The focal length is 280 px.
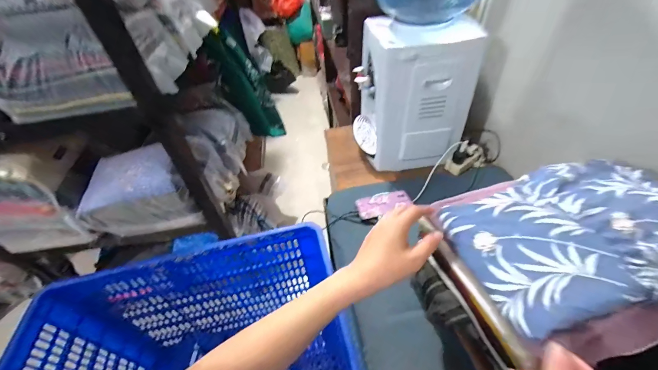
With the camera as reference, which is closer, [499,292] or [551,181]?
[499,292]

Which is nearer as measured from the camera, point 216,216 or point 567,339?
point 567,339

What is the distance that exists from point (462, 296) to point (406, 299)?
0.197 m

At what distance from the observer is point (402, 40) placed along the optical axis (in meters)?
0.741

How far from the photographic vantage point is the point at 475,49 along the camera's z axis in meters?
0.744

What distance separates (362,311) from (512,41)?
0.870 m

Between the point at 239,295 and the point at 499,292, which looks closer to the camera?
the point at 499,292

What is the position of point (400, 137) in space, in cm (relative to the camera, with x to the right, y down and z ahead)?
(22.5, -14.9, 87.5)

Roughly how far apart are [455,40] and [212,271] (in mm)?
855

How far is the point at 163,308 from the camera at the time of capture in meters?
0.723

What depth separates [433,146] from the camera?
908mm

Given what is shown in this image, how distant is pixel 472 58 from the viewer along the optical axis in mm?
760

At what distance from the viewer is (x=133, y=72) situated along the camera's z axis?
2.229 feet

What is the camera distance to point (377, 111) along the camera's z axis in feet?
2.861

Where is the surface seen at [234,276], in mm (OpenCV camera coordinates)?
(-243, 235, 714)

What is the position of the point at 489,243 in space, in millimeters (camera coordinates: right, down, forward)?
(222, 81, 387)

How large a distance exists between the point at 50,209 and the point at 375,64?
1187 mm

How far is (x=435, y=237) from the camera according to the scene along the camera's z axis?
14.62 inches

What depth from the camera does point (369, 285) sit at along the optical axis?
0.338m

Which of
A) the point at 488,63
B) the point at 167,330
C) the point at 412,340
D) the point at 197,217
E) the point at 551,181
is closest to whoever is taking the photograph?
the point at 551,181

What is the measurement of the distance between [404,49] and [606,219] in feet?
1.790

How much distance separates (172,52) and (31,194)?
25.13 inches

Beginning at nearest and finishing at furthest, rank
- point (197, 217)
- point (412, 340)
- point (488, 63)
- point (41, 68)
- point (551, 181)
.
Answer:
point (551, 181) < point (412, 340) < point (41, 68) < point (488, 63) < point (197, 217)
